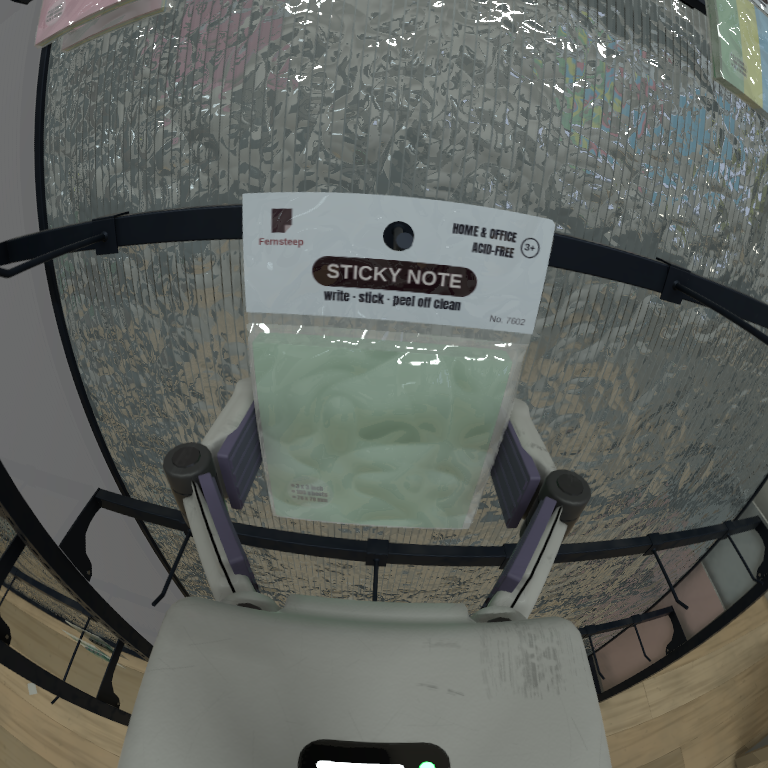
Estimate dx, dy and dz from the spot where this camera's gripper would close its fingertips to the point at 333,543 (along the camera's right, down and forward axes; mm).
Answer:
(-50, 147, 213)

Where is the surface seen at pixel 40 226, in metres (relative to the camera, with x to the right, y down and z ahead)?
(-0.317, -0.145, 0.215)

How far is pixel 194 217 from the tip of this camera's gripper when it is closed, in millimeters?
168

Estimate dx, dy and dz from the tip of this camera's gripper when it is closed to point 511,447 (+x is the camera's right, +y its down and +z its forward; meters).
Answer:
(0.042, 0.006, -0.023)

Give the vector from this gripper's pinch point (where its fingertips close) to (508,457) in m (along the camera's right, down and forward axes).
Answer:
(0.042, 0.010, -0.020)

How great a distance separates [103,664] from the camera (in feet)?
2.05

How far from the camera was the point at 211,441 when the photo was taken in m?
0.10

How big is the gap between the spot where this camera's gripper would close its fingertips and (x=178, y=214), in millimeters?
177

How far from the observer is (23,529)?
215mm

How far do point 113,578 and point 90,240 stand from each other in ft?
4.08

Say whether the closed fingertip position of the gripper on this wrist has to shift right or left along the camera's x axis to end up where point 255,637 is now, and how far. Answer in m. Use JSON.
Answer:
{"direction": "left", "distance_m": 0.018}

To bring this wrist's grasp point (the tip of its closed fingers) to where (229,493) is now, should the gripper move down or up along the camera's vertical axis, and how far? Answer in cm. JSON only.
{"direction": "down", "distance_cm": 1.9}

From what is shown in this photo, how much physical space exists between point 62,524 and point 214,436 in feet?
1.47

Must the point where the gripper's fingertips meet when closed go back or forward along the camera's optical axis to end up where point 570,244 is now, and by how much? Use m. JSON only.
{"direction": "forward", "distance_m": 0.055}

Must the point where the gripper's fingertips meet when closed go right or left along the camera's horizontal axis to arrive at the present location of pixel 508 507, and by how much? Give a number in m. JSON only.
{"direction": "right", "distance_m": 0.041}

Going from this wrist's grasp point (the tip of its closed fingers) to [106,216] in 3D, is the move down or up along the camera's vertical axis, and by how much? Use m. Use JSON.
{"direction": "up", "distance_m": 0.126}

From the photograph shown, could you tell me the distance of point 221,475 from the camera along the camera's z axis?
106 mm

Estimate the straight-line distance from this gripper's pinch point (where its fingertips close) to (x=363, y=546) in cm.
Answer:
26.2

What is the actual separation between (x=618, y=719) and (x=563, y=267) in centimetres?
124.2

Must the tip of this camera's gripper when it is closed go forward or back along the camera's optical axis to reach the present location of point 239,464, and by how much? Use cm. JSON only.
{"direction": "back", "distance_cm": 3.2}
